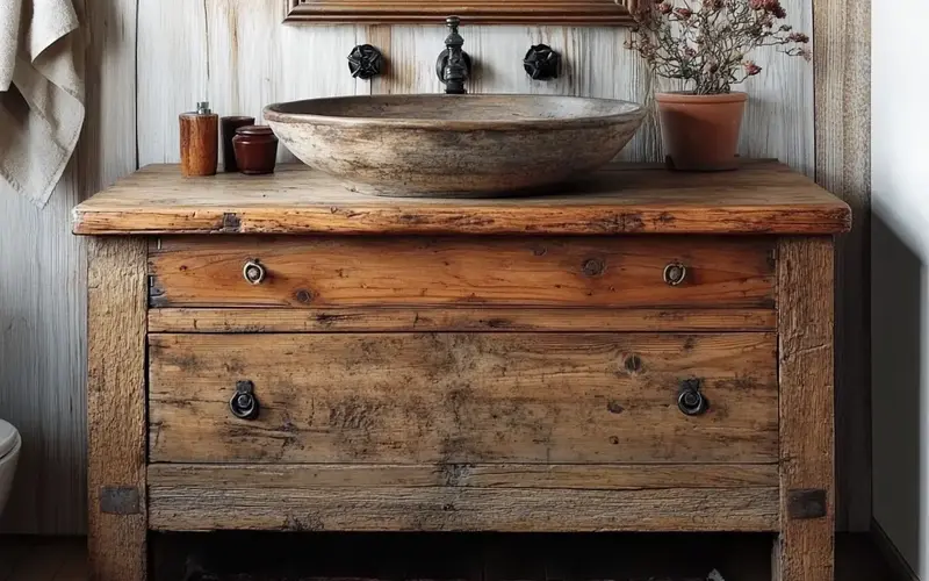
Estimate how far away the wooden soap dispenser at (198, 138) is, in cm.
221.7
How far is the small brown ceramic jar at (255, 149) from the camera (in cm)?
222.5
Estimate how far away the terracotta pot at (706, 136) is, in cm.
224.2
